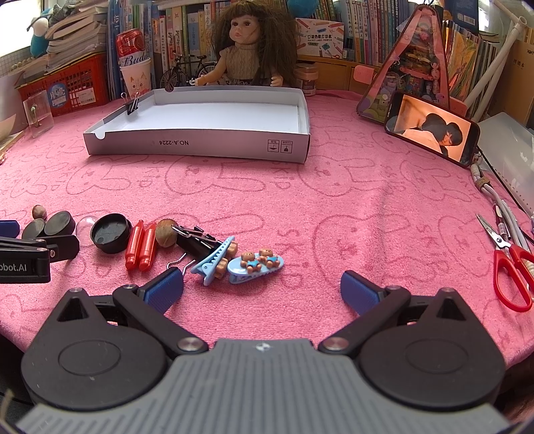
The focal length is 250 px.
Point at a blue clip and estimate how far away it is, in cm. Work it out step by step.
Location: (208, 267)
Edges: (211, 253), (225, 270)
Size in pixels = √((225 − 211)² + (270 − 253)²) = 22 px
Real size ≈ 1.4 cm
Depth = focal length × real size ÷ size in pixels = 250 × 1.4 ÷ 22 = 15.9 cm
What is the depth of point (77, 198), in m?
0.216
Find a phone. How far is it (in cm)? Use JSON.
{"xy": [414, 119], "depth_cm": 33.9}
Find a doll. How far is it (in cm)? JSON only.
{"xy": [253, 36], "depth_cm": 40.4}
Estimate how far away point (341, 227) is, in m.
0.200
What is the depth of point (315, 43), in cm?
48.1
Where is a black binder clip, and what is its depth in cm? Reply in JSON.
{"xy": [132, 104], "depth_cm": 36.8}
